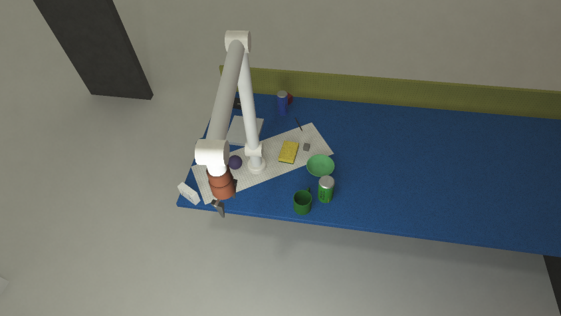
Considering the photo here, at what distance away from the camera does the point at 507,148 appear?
5.389ft

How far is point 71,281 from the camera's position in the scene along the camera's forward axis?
199.1cm

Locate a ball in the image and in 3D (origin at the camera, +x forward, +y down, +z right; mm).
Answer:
(234, 162), at (1584, 21, -206)

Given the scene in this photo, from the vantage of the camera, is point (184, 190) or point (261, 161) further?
point (261, 161)

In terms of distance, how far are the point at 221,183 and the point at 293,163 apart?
71.2 centimetres

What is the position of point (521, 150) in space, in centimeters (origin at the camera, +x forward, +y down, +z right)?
(163.4, -3.7, 112.7)

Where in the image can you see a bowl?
(320, 165)

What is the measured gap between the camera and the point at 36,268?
2049 mm

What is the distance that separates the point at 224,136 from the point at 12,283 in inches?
75.13

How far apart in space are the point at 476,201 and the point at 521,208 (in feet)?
0.58

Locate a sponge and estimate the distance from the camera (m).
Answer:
(288, 152), 1.648 m

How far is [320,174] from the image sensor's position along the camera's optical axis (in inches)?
62.63

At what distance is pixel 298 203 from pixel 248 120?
419mm

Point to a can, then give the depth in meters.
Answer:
(326, 189), 1.414 meters

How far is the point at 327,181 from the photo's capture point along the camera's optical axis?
142.6cm

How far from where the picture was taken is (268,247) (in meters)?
2.07

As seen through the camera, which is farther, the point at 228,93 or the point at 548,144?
the point at 548,144

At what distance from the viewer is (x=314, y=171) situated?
1.60 metres

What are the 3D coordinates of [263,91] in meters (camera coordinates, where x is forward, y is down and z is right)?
(2.010, -0.380, -0.098)

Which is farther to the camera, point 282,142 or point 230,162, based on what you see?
point 282,142

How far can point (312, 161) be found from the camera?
5.332ft
